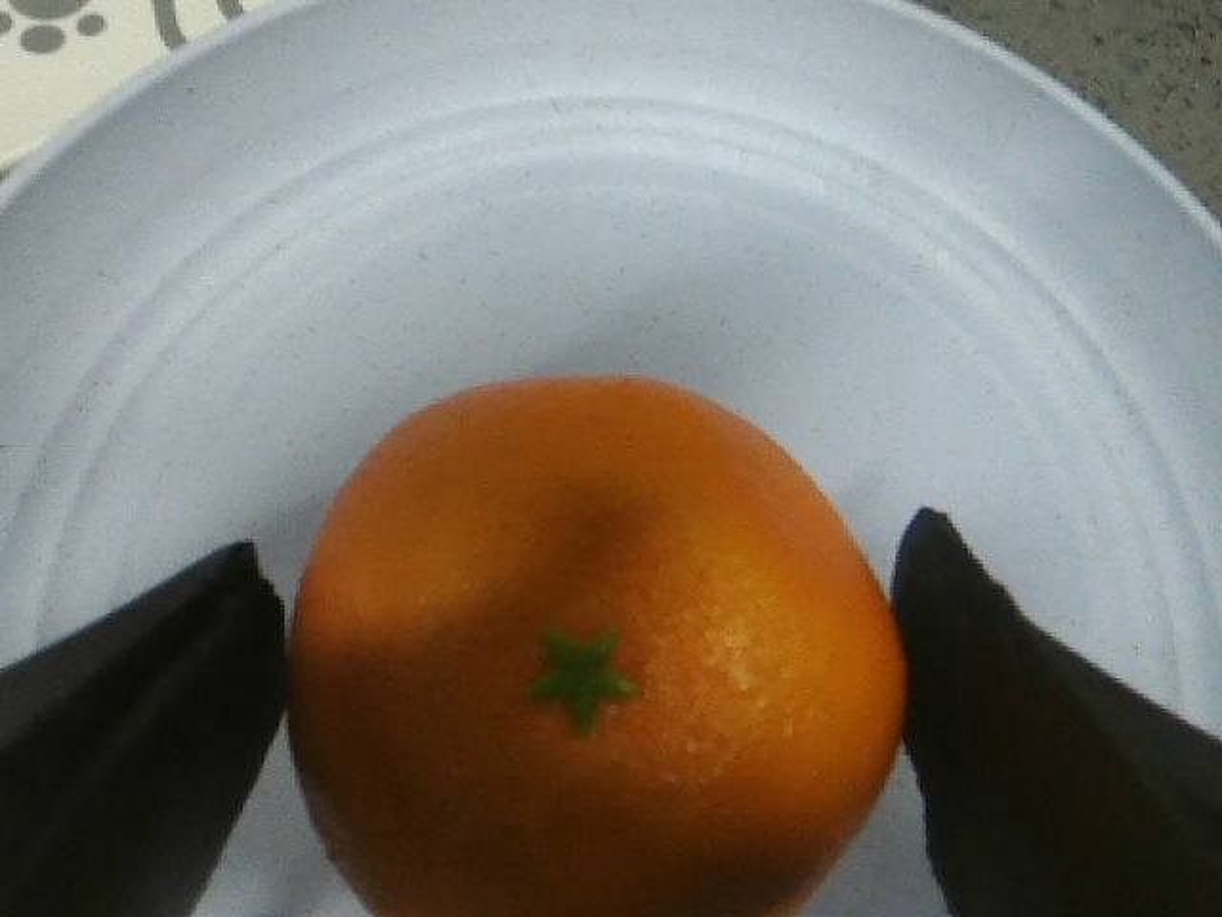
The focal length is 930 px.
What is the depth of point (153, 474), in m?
0.152
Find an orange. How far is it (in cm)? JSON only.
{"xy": [596, 660], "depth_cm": 8.2}
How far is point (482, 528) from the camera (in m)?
0.089
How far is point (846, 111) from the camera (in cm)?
17.2
